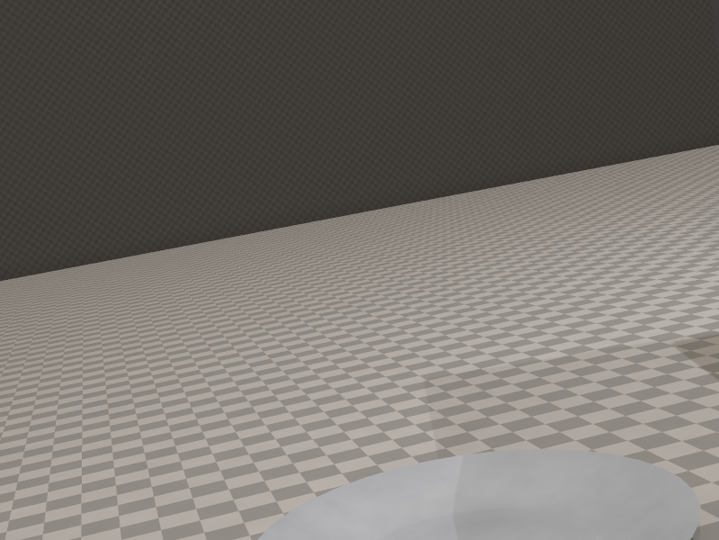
- What is the depth value of point 504,438? Give it in meters.
- 0.863m
- Checking: how far is point 510,243 from point 687,526? Give it in meters.
- 1.472m
- Work out how far point 687,526 is from the camera's viewpoint. Give it in meters.
- 0.580m
